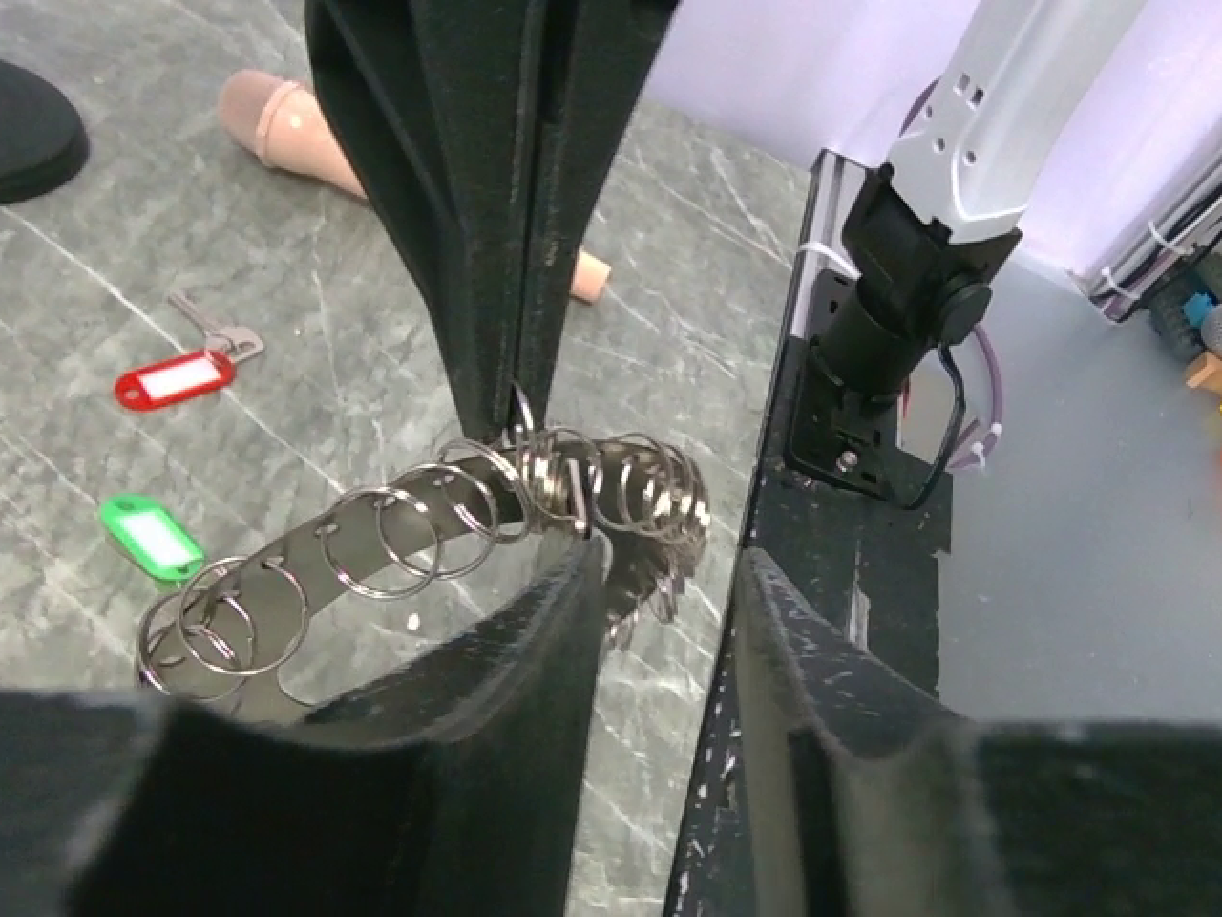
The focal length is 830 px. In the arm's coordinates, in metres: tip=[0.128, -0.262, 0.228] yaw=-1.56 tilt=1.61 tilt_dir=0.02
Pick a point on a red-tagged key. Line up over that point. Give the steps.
Red-tagged key: at (201, 371)
Spot straight below the gripper: (485, 874)
Error right in the image ~ -0.170 m
Error up in the image ~ 0.197 m
Image right, in the arm's axes = (cos(yaw), sin(yaw)) = (cos(-1.56), sin(-1.56)) = (0.011, -1.000)
Image up, in the arm's axes = (-sin(yaw), cos(yaw)) = (1.000, 0.011)
Move = error right * image right + error up * image up = -0.170 * (0.011, -1.000) + 0.197 * (1.000, 0.011) = (0.195, 0.172) m
Goal = tip + move = (0.128, -0.262) + (0.195, 0.172) = (0.323, -0.090) m
Length of the move = sqrt(0.195**2 + 0.172**2) = 0.260 m
Lined up to begin with (within 0.02 m)? 0.260 >= 0.02, so no
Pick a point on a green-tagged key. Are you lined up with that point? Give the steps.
Green-tagged key: at (149, 535)
Spot straight below the gripper: (485, 874)
Error right in the image ~ -0.155 m
Error up in the image ~ 0.106 m
Image right, in the arm's axes = (cos(yaw), sin(yaw)) = (cos(-1.56), sin(-1.56)) = (0.011, -1.000)
Image up, in the arm's axes = (-sin(yaw), cos(yaw)) = (1.000, 0.011)
Move = error right * image right + error up * image up = -0.155 * (0.011, -1.000) + 0.106 * (1.000, 0.011) = (0.104, 0.156) m
Goal = tip + move = (0.128, -0.262) + (0.104, 0.156) = (0.232, -0.106) m
Length of the move = sqrt(0.104**2 + 0.156**2) = 0.187 m
Lined up (within 0.02 m)? 0.187 >= 0.02, so no
